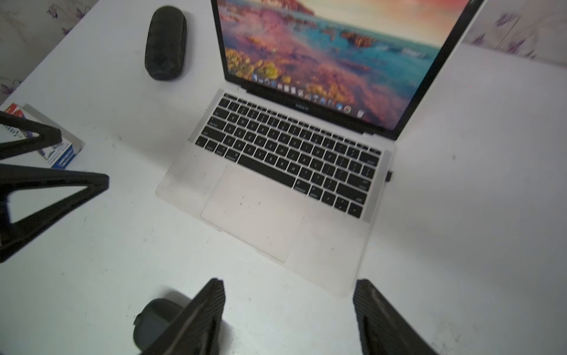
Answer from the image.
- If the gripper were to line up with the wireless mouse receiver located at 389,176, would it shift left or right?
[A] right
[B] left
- A
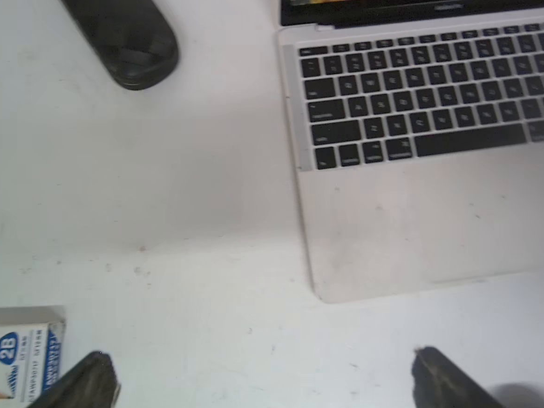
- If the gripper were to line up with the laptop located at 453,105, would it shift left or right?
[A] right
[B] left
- A
